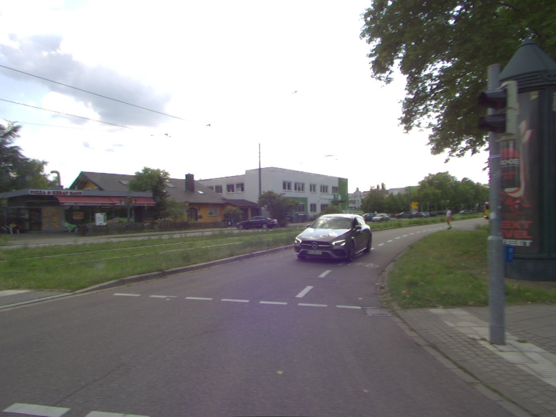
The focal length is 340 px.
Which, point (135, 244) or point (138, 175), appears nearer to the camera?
point (135, 244)

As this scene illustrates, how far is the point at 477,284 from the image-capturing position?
6816 millimetres

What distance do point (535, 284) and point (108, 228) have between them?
31772mm

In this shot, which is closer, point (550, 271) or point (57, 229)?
point (550, 271)

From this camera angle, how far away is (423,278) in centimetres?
727

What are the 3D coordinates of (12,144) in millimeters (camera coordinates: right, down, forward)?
(-39318, -9107, 49903)

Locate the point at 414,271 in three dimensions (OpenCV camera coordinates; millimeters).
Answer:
(3131, 1404, 7892)

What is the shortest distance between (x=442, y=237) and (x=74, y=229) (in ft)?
107

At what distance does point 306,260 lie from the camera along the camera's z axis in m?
11.0

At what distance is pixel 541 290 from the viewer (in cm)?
665

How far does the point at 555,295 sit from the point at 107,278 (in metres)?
8.86

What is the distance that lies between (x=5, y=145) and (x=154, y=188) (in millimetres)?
27840

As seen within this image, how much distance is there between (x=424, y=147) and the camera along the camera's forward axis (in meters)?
20.5

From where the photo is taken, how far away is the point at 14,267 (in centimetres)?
1002

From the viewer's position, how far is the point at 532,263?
7.49 m

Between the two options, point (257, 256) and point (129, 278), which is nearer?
point (129, 278)

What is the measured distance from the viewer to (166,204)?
3943 cm

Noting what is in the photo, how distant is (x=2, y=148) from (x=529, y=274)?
202ft

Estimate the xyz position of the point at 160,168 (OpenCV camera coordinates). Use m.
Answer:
(-14.40, -4.64, 41.33)

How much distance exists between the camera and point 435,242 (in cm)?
1531

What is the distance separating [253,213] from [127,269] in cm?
4591

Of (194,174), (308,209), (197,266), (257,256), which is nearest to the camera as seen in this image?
(197,266)

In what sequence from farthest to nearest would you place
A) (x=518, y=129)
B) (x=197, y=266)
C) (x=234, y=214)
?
(x=234, y=214)
(x=197, y=266)
(x=518, y=129)
